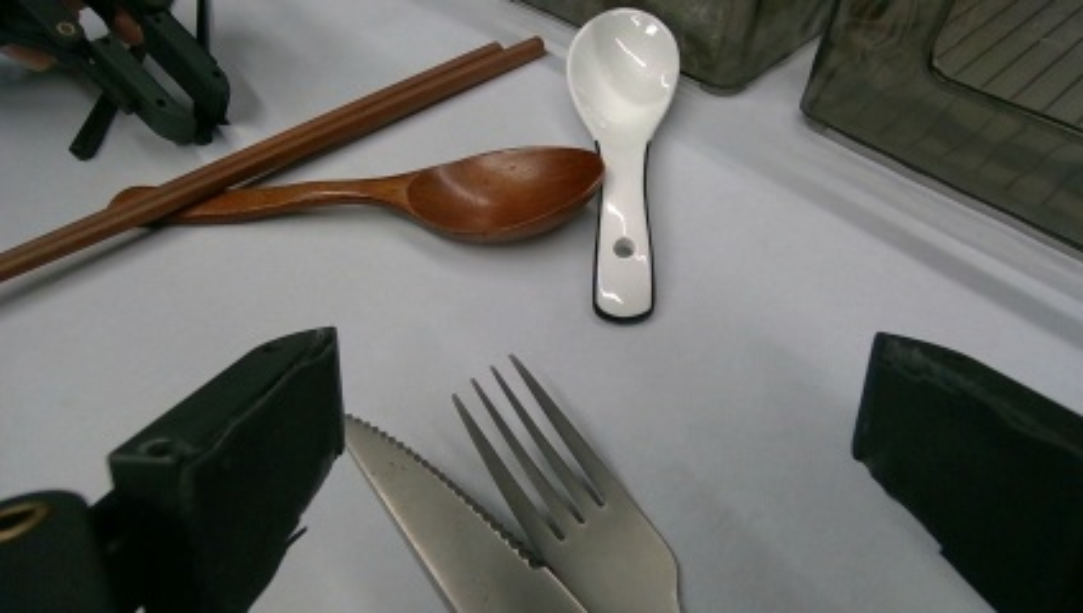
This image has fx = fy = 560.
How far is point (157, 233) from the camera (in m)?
0.20
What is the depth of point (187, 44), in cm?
22.6
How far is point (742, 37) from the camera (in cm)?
19.9
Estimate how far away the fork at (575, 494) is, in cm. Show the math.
Real size ≈ 2.3 cm
Endpoints: (526, 532), (608, 470)
Size in pixels = √((608 - 526)² + (532 - 470)²) = 103 px
Depth = focal length × real size / size in pixels = 560 × 2.3 / 103 = 12.5 cm
